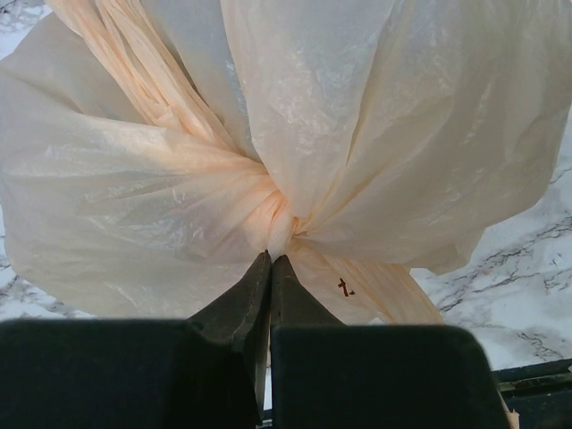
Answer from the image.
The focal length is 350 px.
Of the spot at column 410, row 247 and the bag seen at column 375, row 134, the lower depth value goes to the bag seen at column 375, row 134.
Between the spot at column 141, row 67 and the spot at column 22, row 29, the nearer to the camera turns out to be the spot at column 141, row 67.
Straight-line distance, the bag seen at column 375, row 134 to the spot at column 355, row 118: 8 mm.
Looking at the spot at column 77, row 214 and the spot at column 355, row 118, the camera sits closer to the spot at column 355, row 118.
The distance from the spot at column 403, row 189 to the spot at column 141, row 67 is 124 mm.
